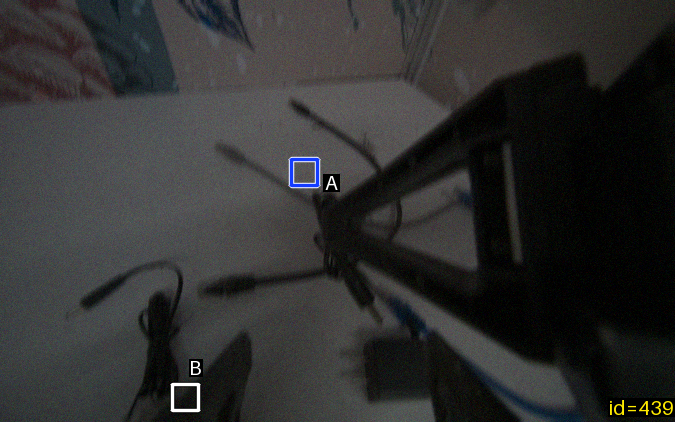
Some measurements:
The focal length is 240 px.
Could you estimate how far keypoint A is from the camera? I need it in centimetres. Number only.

31.7

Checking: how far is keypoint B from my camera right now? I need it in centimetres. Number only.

6.3

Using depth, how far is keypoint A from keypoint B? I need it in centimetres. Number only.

26.9

